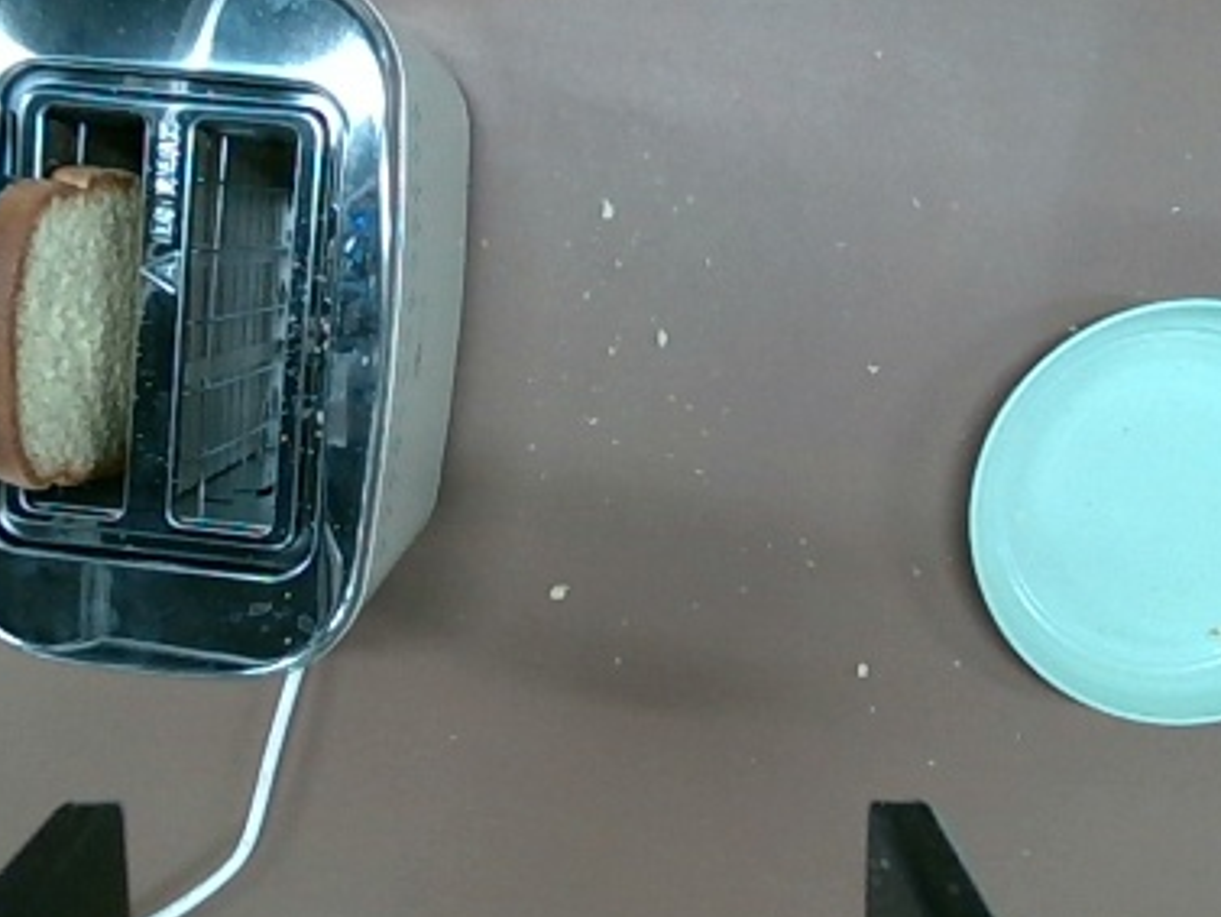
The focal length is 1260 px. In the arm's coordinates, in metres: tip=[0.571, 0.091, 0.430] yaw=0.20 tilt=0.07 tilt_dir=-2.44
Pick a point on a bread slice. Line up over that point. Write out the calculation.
Bread slice: pixel (46, 309)
Spot straight below the gripper: (615, 373)
Error right in the picture ≈ -0.172 m
Error up in the picture ≈ 0.050 m
Picture right, in the arm's axes = (cos(yaw), sin(yaw)) = (cos(0.20), sin(0.20)) = (0.980, 0.199)
Picture up, in the arm's axes = (-sin(yaw), cos(yaw)) = (-0.199, 0.980)
Move = error right * picture right + error up * picture up = -0.172 * (0.980, 0.199) + 0.050 * (-0.199, 0.980) = (-0.179, 0.015) m
Goal = tip + move = (0.571, 0.091) + (-0.179, 0.015) = (0.392, 0.106) m
Length of the move = sqrt((-0.179)^2 + 0.015^2) = 0.180 m
Lined up before the move (within 0.02 m)? 0.180 >= 0.02, so no
